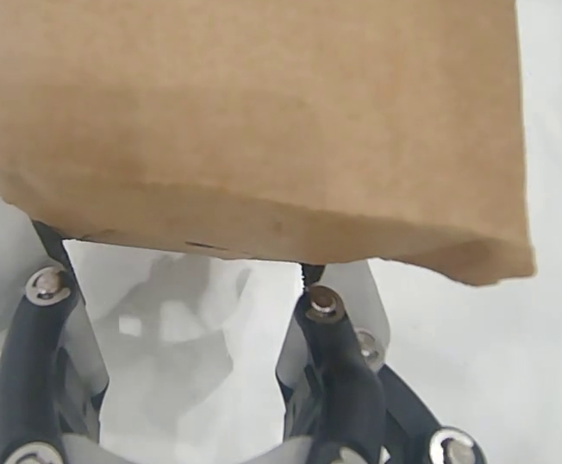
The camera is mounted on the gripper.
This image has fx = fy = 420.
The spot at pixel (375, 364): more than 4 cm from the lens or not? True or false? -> True
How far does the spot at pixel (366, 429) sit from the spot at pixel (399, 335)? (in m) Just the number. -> 0.11
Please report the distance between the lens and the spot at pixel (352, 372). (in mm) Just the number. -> 86
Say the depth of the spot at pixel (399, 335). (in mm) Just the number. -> 181
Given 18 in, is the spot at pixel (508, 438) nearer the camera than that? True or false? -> True
